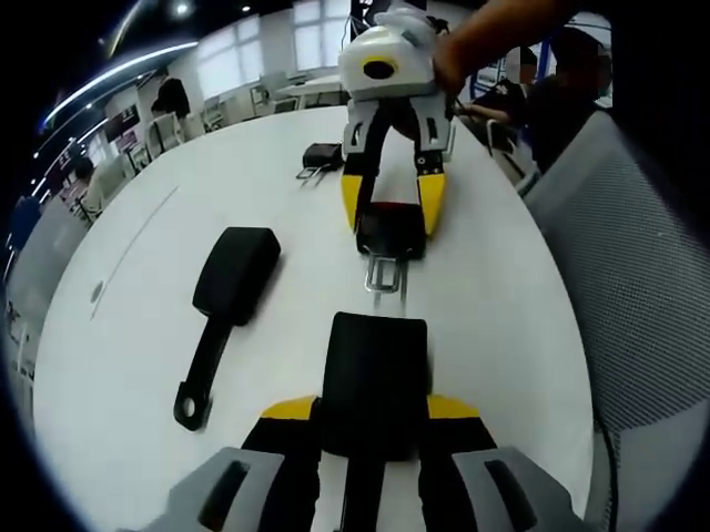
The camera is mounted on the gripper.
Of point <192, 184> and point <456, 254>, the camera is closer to point <456, 254>.
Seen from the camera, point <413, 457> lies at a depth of ten centimetres.
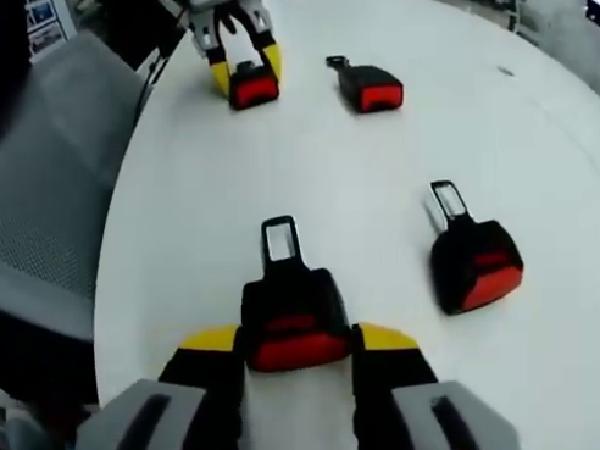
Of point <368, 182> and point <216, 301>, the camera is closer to point <216, 301>.
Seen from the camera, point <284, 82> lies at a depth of twenty-eight centimetres.
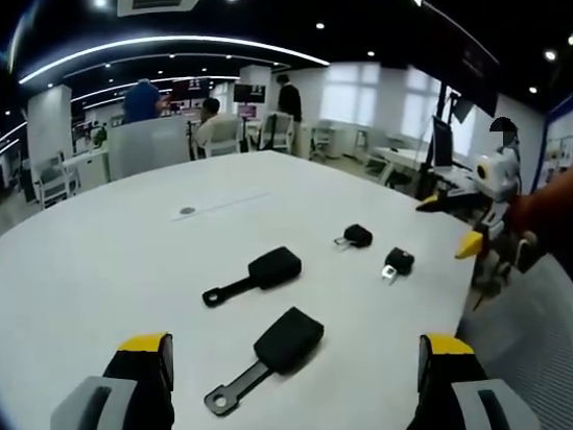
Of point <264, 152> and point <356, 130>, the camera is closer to point <264, 152>.
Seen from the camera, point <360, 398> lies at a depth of sixteen centimetres.
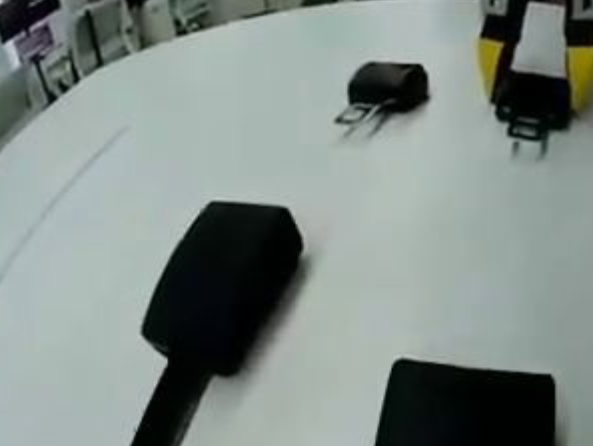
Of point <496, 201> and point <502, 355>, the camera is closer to point <502, 355>.
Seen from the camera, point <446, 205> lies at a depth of twenty-one centimetres.
